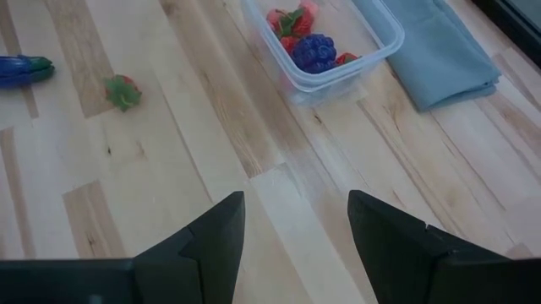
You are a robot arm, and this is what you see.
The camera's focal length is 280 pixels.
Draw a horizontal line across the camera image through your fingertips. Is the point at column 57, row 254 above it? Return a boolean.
False

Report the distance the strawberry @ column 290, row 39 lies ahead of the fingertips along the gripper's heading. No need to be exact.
25 centimetres

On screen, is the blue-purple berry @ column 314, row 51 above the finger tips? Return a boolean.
True

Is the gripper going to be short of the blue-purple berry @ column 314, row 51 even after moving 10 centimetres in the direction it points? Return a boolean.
True

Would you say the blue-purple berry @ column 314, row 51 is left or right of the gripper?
Right

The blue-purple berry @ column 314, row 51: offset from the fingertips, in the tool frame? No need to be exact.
3 centimetres right, 6 centimetres up, 22 centimetres forward

